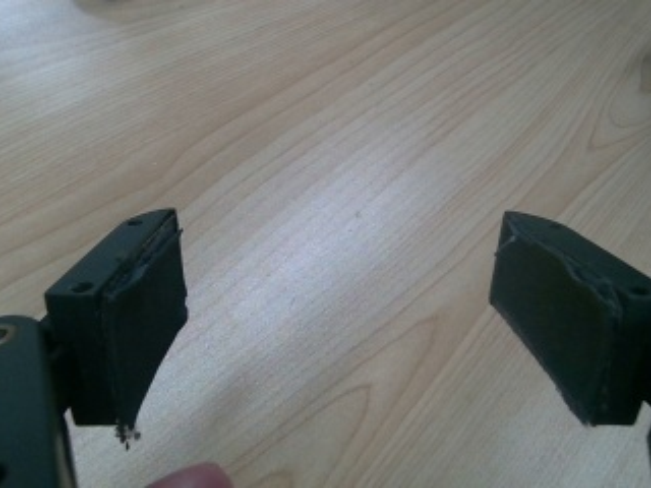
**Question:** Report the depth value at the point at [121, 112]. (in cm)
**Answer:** 20.2 centimetres

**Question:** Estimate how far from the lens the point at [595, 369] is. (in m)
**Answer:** 0.078 metres

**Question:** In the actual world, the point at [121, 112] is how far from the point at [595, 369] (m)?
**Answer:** 0.206 metres

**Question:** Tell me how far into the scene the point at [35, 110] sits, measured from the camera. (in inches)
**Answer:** 7.7 inches

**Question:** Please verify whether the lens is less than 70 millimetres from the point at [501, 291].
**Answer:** no

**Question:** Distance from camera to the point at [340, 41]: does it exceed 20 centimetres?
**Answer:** yes

